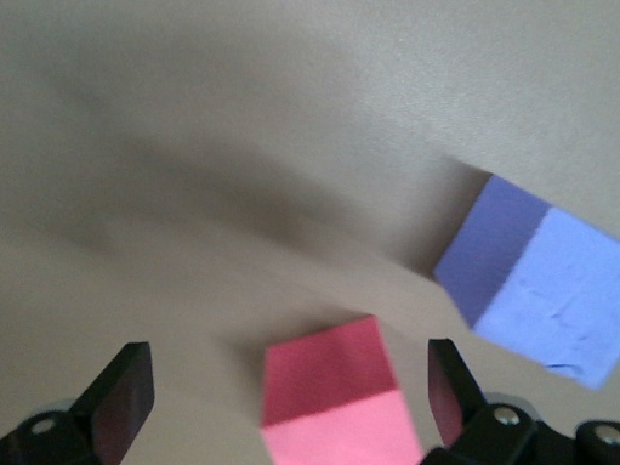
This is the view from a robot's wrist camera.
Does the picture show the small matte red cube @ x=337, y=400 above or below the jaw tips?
below
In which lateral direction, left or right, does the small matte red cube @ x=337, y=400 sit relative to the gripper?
right
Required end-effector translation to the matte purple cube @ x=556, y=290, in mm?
102 right, then 13 up, then 18 forward
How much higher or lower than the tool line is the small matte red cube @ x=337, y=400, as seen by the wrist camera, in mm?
37 down
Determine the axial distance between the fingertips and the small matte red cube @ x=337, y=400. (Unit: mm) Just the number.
27
